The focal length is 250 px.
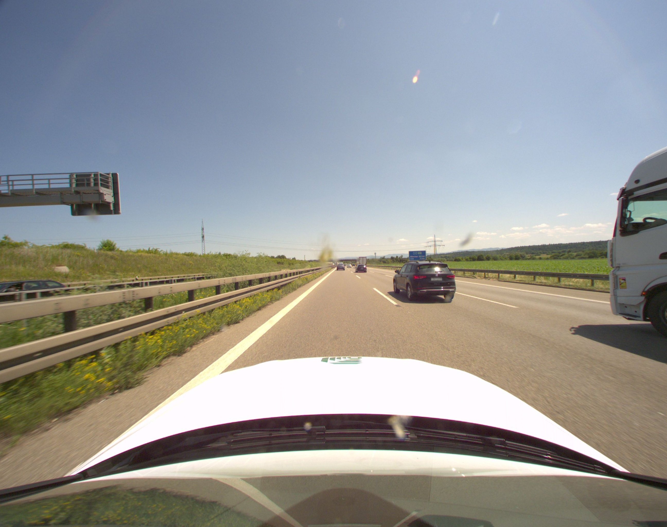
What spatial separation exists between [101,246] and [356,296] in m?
50.8

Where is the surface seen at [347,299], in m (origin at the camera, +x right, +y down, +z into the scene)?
(0.38, 1.57, 10.66)

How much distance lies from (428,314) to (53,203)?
2463 centimetres

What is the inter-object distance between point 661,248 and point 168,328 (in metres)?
9.35

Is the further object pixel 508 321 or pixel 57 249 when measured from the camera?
pixel 57 249

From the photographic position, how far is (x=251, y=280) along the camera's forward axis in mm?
10126

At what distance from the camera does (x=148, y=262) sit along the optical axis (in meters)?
40.2

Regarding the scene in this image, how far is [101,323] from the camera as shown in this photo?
395 centimetres

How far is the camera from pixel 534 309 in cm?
776

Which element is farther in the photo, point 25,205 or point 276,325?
point 25,205

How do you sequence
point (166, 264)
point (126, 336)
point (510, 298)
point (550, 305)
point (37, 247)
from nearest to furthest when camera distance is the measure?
1. point (126, 336)
2. point (550, 305)
3. point (510, 298)
4. point (37, 247)
5. point (166, 264)

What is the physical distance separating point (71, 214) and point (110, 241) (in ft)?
105

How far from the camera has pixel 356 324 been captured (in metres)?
6.17

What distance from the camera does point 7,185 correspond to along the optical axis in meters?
16.7

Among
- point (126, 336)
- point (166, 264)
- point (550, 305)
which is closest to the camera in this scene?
point (126, 336)

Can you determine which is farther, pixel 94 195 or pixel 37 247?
pixel 37 247

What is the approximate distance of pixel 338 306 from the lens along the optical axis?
8789 millimetres

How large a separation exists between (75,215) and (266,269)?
15.5 meters

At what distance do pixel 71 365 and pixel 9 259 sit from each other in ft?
116

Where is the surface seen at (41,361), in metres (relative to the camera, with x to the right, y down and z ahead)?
(-3.18, 1.05, 2.67)

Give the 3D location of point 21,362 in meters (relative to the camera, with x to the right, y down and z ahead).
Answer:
(-3.20, 1.00, 2.52)

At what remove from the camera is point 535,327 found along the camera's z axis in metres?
5.74

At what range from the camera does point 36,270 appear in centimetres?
2439
